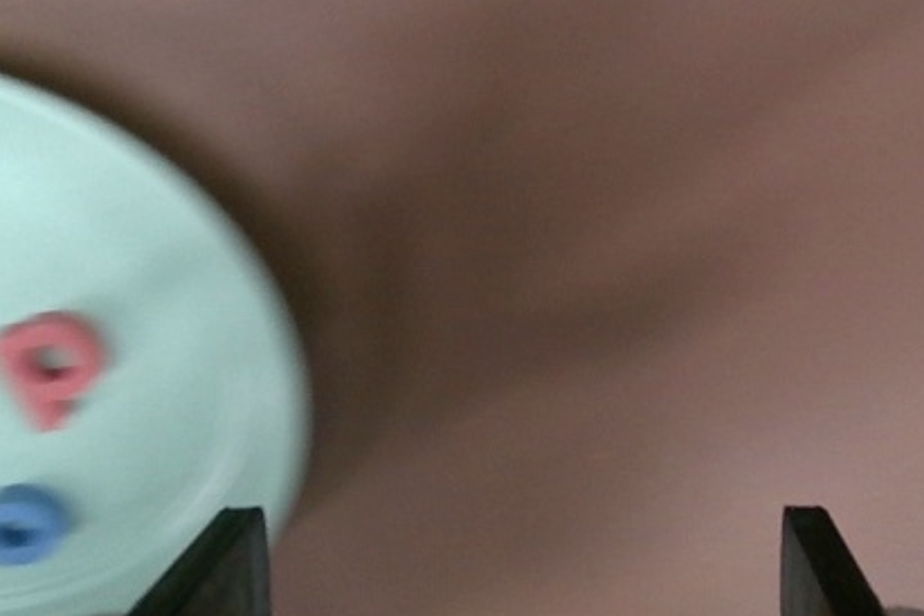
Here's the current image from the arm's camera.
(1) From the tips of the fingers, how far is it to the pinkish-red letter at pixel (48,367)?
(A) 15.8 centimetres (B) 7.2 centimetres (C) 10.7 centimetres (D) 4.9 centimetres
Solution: A
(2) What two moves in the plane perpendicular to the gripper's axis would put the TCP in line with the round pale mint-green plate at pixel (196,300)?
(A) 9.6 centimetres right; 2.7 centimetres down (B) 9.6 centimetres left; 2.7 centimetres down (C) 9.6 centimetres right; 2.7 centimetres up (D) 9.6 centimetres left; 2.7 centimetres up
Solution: D
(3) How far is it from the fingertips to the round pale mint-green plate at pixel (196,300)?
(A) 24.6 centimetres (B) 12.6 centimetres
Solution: B
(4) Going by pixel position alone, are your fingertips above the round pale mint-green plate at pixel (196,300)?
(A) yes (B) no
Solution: B
